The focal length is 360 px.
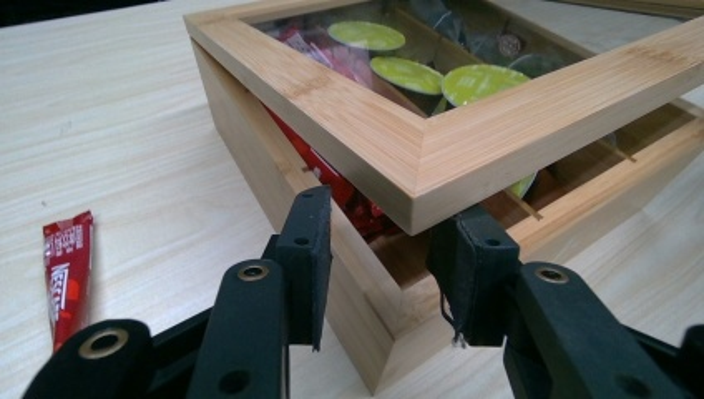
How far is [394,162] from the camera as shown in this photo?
0.281 feet

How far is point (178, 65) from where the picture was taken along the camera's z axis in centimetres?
34.9

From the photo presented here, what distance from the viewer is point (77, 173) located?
0.820 feet

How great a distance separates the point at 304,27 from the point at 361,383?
0.719 ft

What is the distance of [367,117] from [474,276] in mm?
52

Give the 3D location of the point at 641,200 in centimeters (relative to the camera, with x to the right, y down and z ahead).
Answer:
(17.8, 0.0, 22.0)

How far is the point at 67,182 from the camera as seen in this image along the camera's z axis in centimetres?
24.5

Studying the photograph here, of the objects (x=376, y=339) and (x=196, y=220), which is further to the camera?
(x=196, y=220)

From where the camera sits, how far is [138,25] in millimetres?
402

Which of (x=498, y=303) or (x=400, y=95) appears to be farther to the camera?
(x=400, y=95)

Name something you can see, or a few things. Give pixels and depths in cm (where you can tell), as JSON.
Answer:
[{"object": "red packets", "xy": [332, 178]}, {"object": "lid", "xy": [432, 157], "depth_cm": 8.6}]

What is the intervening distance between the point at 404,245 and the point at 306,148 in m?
0.086

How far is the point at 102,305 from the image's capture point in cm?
19.0

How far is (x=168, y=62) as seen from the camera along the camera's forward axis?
35.3 cm

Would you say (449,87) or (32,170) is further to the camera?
(32,170)

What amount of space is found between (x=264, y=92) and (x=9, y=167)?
0.760 ft

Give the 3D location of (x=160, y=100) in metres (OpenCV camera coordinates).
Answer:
(-0.166, -0.086, 0.309)

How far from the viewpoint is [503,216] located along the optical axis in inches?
5.83
